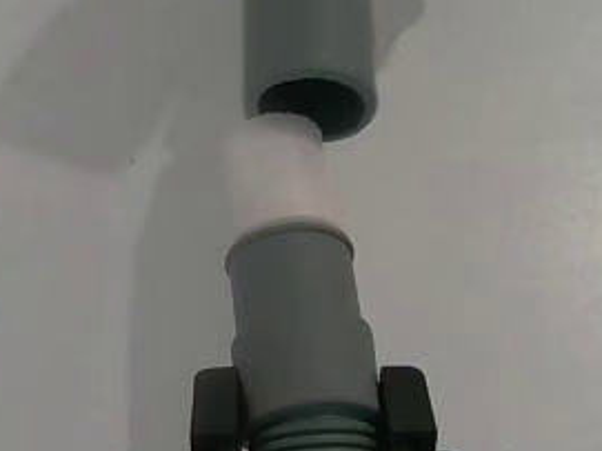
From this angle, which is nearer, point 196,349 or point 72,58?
point 196,349

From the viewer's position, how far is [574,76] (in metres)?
0.279

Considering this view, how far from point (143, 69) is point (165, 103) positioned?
15mm

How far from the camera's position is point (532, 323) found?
0.816ft

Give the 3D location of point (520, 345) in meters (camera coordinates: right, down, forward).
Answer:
(0.062, 0.034, 0.246)

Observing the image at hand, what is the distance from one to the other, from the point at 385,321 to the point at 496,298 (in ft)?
0.107

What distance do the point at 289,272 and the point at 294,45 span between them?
4.9 centimetres

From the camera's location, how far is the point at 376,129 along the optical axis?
0.900 feet

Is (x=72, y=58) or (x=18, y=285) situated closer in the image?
(x=18, y=285)

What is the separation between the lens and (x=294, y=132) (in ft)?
0.598

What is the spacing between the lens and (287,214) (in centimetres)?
16.9

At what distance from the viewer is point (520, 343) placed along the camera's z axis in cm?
24.6

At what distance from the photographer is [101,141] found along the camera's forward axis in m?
0.277

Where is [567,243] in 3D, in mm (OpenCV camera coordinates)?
(78, 6, 259)

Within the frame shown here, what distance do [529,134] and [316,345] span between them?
0.141 meters

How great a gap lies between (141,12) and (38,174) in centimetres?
6.5

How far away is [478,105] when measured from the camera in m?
0.276

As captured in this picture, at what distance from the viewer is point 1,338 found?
25.2cm

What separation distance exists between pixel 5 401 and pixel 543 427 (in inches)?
5.93

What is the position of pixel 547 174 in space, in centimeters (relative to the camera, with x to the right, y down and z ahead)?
(7.4, -1.5, 26.7)
